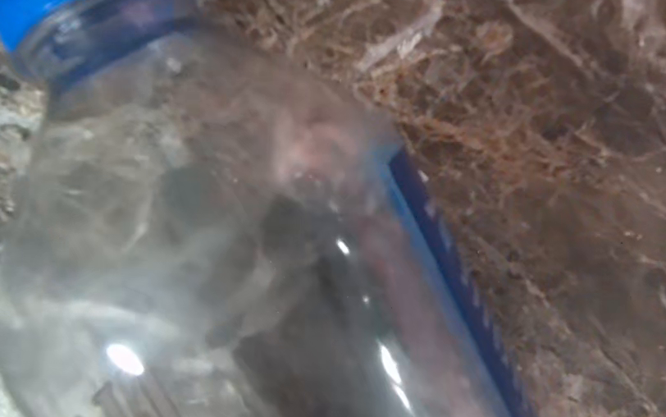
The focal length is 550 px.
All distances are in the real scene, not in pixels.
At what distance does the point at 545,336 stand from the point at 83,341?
107 mm

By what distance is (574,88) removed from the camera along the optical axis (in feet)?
0.421

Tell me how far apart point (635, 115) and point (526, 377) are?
6.7 centimetres

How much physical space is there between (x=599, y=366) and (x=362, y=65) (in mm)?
93

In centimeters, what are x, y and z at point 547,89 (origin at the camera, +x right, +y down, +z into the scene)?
(5.2, -2.6, 12.8)

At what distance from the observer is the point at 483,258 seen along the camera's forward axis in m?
0.132

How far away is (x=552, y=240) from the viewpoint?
0.434 ft

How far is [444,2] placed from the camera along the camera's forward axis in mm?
125

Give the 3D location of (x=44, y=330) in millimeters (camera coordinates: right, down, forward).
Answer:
(-35, 14, 72)

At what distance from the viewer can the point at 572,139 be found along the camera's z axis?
0.426 feet

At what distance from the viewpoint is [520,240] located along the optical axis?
132 mm

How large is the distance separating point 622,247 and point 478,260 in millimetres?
37

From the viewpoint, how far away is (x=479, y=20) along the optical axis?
12.6 cm

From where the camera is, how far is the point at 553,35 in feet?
0.416

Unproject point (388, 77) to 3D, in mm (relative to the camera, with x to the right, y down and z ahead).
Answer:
(13, -28, 126)

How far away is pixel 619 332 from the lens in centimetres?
13.6
